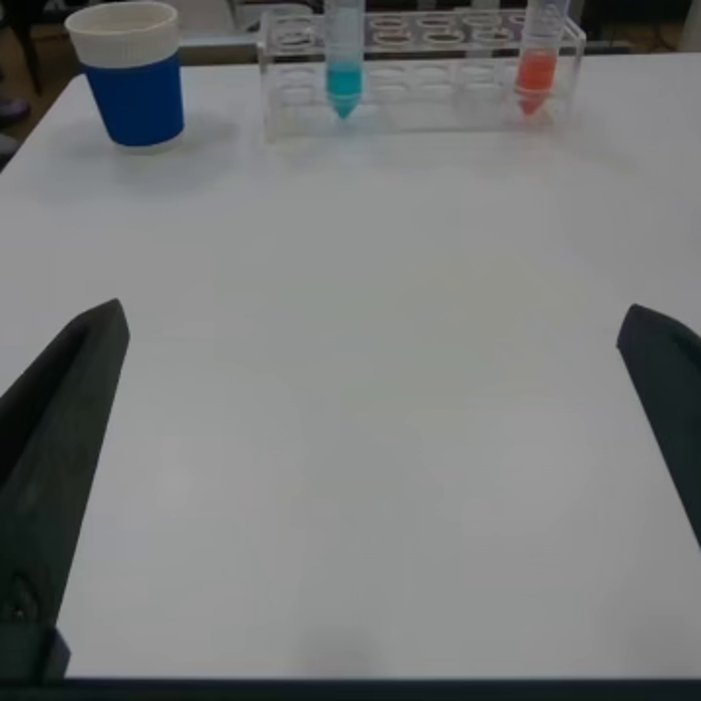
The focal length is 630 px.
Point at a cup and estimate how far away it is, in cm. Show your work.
Location: (143, 94)
Edges: (89, 78), (180, 73)
Size in the image = √((180 − 89)² + (78 − 73)²) = 91 px
Actual size ≈ 6.4 cm
Depth = focal length × actual size / size in the image = 630 × 6.4 / 91 = 44.3 cm
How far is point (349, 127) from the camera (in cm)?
50.6
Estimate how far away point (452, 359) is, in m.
0.316
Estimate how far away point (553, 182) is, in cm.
44.0
